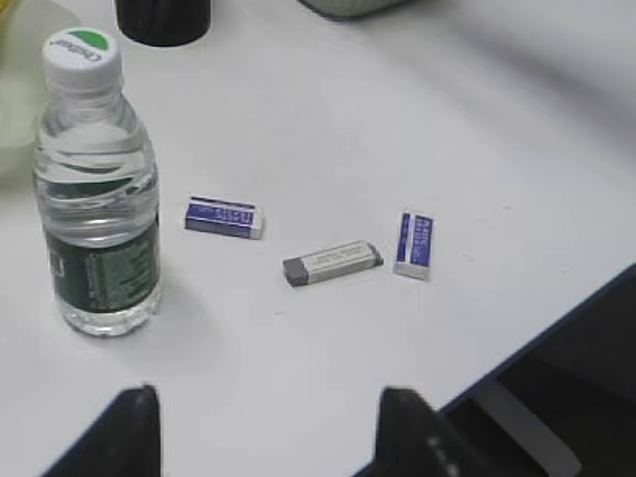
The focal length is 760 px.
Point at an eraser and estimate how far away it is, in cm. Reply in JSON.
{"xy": [359, 256], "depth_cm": 46.8}
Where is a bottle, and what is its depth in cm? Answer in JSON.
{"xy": [95, 162], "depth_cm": 33.9}
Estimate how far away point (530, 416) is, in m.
1.076
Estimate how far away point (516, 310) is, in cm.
46.0
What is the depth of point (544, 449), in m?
1.051
